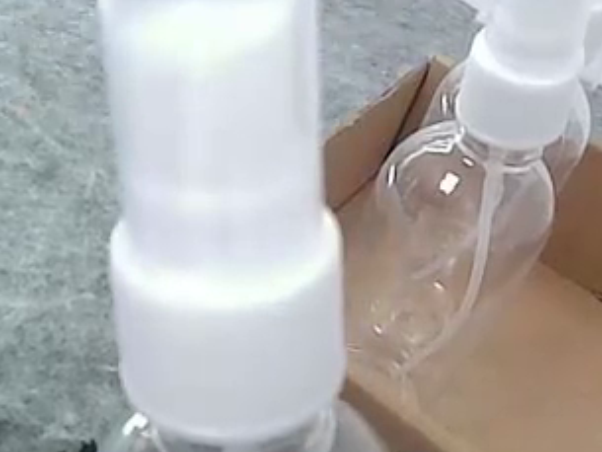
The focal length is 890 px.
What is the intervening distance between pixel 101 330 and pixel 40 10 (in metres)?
0.21

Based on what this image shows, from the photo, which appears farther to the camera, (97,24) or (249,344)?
(97,24)

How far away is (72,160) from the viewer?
364mm

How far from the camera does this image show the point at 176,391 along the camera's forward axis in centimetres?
8.9

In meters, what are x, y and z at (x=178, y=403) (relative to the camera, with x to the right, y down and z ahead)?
(-0.013, 0.018, 0.090)

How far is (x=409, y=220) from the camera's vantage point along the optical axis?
0.24 m

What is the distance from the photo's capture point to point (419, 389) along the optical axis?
31.7cm

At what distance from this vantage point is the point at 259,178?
0.08m

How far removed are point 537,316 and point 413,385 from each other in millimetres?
73

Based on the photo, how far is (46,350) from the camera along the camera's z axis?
29.0 cm

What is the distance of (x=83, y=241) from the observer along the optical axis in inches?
13.04

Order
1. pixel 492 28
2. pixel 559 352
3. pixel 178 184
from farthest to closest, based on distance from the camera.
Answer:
pixel 559 352
pixel 492 28
pixel 178 184

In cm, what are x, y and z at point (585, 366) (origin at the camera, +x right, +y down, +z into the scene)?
(10.8, 5.4, 34.8)

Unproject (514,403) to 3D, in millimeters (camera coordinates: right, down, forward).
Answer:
(77, 64, 325)

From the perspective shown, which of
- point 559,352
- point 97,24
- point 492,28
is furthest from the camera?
point 97,24

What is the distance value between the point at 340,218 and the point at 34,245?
0.13m

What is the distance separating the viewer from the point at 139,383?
9.3 cm

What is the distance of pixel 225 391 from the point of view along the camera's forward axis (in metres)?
0.09

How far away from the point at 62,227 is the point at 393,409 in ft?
0.53

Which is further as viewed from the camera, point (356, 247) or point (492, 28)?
point (356, 247)

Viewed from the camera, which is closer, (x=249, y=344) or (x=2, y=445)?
(x=249, y=344)
